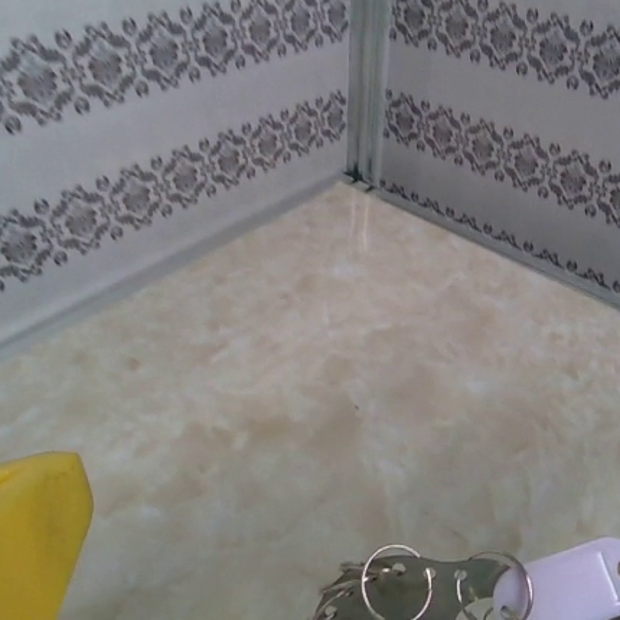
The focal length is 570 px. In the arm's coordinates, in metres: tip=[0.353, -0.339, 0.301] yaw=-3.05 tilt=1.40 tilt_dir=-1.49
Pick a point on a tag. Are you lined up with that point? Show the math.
Tag: pixel (580, 578)
Going straight down, the gripper lands: below the image
Gap right in the image ≈ 0.070 m
Gap up in the image ≈ 0.031 m
Image right, in the arm's axes = (cos(yaw), sin(yaw)) = (cos(-3.05), sin(-3.05)) = (-0.996, -0.091)
Image up, in the arm's axes = (-sin(yaw), cos(yaw)) = (0.091, -0.996)
Move = gap right × image right + gap up × image up = 0.070 × (-0.996, -0.091) + 0.031 × (0.091, -0.996) = (-0.067, -0.037) m
Goal = tip + move = (0.353, -0.339) + (-0.067, -0.037) = (0.286, -0.376) m
Length of the move = √((-0.067)² + (-0.037)²) = 0.077 m
Lined up (within 0.02 m)? 0.077 ≥ 0.02, so no
